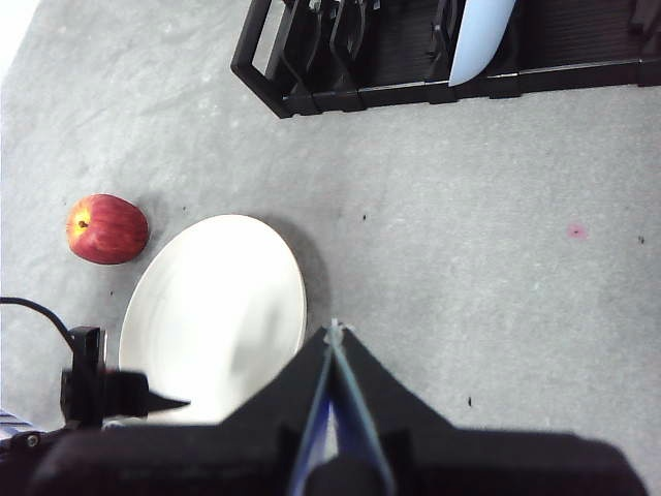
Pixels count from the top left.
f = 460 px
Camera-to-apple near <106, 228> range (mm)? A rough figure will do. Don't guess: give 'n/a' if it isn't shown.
About 462 mm.
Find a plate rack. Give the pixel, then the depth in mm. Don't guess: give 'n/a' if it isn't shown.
<311, 72>, 438 mm
